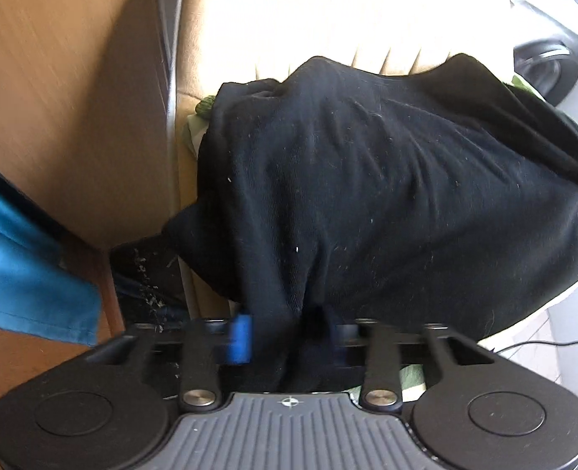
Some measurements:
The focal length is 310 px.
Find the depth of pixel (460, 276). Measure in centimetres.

About 15.5 cm from the camera.

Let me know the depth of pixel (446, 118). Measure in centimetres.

22.6 cm.

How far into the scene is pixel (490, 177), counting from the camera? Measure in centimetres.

I'd say 18.2 cm.

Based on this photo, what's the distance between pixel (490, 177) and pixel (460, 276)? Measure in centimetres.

Close to 8.2 cm.

